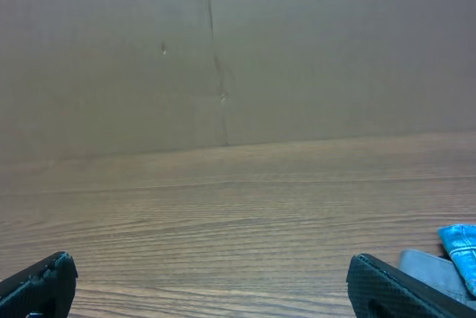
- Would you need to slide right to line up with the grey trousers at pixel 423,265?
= yes
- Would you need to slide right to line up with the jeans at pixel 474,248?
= yes
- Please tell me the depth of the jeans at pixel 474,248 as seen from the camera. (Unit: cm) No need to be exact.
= 27
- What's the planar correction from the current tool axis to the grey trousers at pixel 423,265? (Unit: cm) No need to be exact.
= 20 to the right / 13 down
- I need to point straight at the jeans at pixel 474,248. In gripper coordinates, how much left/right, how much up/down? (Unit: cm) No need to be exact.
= 25 to the right / 12 down
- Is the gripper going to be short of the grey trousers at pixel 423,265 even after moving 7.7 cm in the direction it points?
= yes
